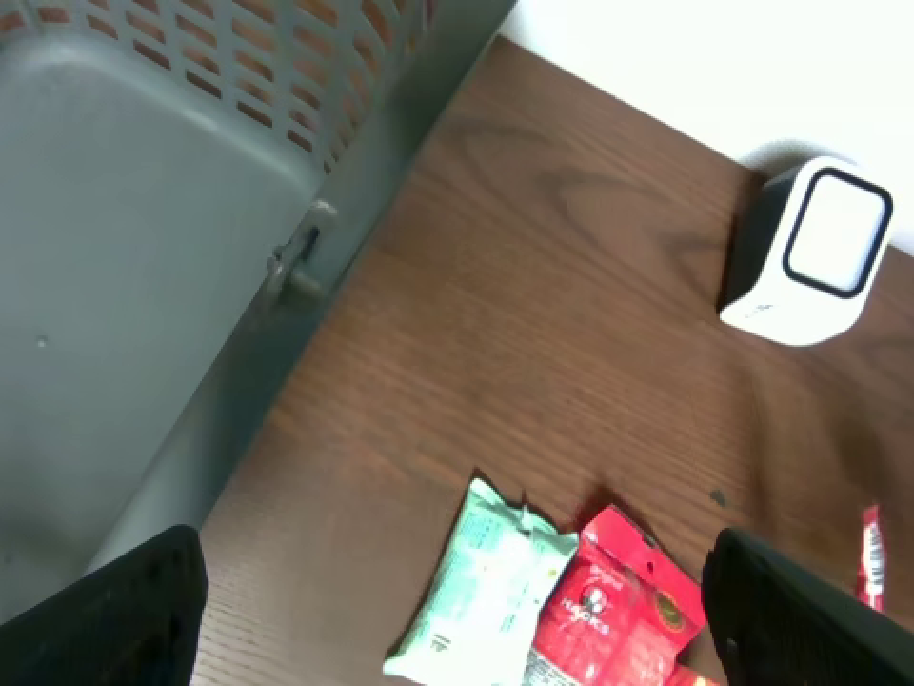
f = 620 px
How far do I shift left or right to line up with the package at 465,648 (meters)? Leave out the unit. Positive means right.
+0.010
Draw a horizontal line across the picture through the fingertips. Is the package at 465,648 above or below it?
below
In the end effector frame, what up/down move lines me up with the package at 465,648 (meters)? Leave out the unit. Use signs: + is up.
-0.264
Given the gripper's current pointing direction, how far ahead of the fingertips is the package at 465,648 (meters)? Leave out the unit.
0.188
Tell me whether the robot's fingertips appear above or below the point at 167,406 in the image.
below
